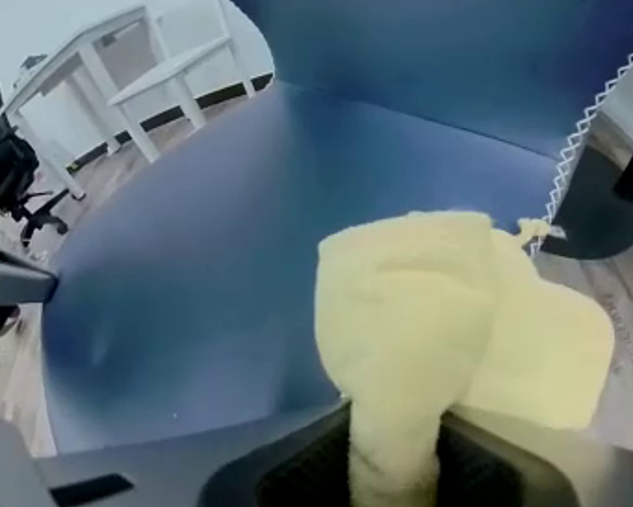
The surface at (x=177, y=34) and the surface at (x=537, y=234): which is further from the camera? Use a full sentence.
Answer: Checking the surface at (x=177, y=34) against the surface at (x=537, y=234), the farther from the camera turns out to be the surface at (x=177, y=34).
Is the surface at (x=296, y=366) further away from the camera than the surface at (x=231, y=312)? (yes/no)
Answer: no
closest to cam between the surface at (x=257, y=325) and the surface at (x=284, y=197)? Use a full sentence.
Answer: Out of the surface at (x=257, y=325) and the surface at (x=284, y=197), closest to the camera is the surface at (x=257, y=325).
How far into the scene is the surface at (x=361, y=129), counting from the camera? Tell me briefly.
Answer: The scene depth at the surface at (x=361, y=129) is 22.4cm.
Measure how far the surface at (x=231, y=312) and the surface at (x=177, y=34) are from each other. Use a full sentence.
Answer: The vector from the surface at (x=231, y=312) to the surface at (x=177, y=34) has a length of 194.4cm.
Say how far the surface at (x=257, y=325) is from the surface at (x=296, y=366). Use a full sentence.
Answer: Going straight from the surface at (x=257, y=325) to the surface at (x=296, y=366) covers 3.4cm.
